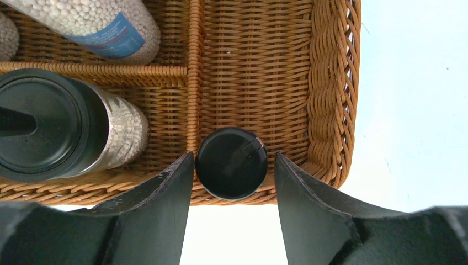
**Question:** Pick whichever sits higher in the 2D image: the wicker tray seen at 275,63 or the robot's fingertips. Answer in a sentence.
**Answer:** The wicker tray seen at 275,63 is higher in the 2D image.

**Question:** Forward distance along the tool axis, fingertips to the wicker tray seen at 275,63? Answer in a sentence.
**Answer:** The wicker tray seen at 275,63 lies ahead of the gripper tips, along the gripper axis, by 121 millimetres.

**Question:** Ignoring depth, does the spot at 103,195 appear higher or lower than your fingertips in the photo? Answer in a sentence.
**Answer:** In the photo, the spot at 103,195 appears lower than the fingertips.

